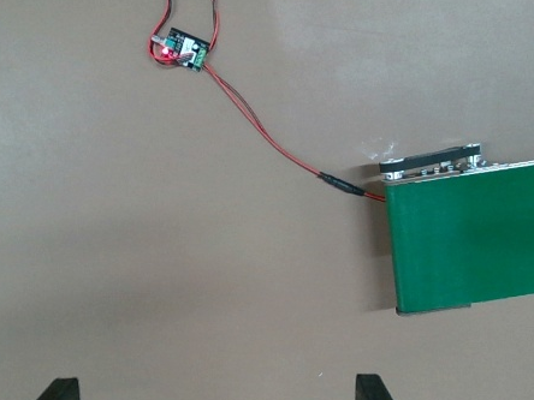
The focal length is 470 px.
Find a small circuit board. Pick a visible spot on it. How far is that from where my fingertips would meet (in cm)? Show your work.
Where the fingertips would meet: at (221, 386), depth ≈ 16.4 cm
Small circuit board: at (189, 48), depth ≈ 53.8 cm
Forward = object depth − fingertip depth = 53.8 − 16.4 = 37.4 cm
Right of the fingertips ≈ -6.0 cm
Down from the fingertips ≈ -25.0 cm
Total distance = √(forward² + right² + down²) = √(37.4² + (-6.0)² + (-25.0)²) = 45.4 cm
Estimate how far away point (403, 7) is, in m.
0.536
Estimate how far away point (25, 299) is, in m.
0.609
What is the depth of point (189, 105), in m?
0.560
